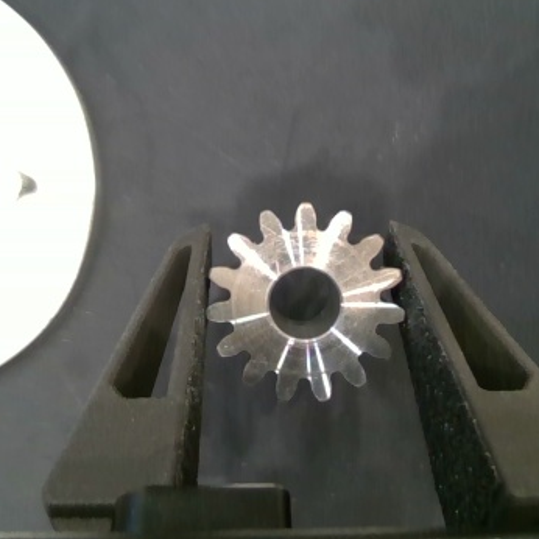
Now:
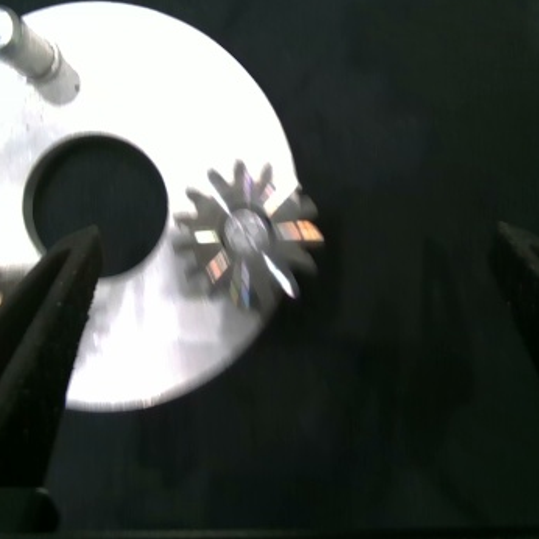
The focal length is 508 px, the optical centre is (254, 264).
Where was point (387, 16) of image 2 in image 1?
out of view
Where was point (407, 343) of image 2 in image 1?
hidden
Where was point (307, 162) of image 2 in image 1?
[100, 107]
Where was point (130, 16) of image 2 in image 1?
out of view
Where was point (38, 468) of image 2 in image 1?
on the gripper
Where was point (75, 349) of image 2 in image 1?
on the gripper
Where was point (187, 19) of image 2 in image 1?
out of view
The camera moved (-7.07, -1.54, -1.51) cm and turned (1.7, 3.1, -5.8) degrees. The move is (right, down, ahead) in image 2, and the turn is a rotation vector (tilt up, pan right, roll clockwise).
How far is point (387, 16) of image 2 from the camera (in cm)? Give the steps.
Same point in image 1: out of view, so can't triangulate
Depth by eye: about 17.0 cm
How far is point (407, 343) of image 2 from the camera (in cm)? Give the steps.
Same point in image 1: hidden, so can't triangulate
Depth by eye: about 17.7 cm
